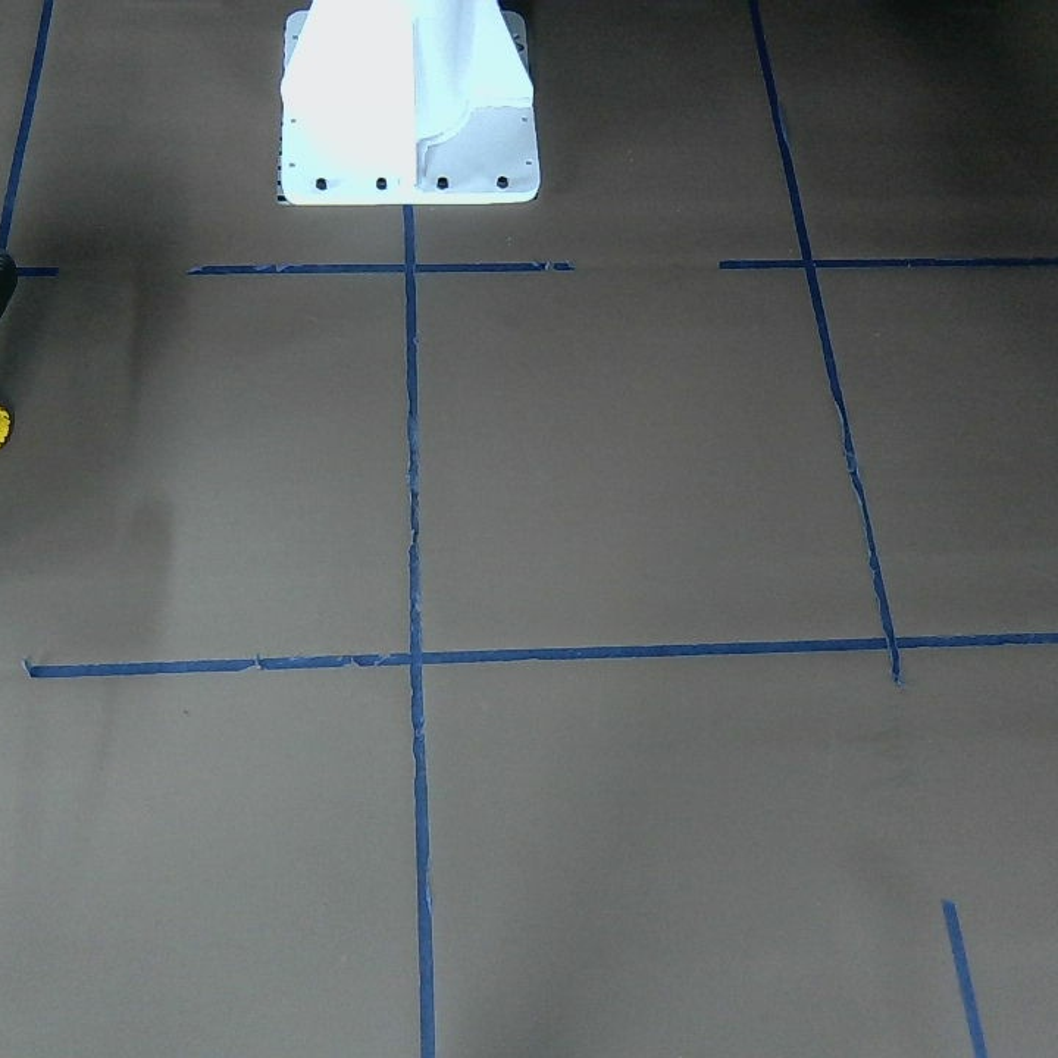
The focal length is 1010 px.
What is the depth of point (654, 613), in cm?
86.0
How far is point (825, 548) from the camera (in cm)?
88.9
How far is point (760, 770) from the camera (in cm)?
81.0
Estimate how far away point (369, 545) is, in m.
0.876
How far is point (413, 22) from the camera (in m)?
0.912
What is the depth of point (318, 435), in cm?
91.6
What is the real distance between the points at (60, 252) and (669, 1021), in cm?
86.3
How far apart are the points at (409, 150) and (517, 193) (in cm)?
11.7
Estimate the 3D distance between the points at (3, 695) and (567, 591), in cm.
46.5
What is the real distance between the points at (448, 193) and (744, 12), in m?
0.441
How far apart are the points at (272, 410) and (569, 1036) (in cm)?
57.0
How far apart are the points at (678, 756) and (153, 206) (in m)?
0.728
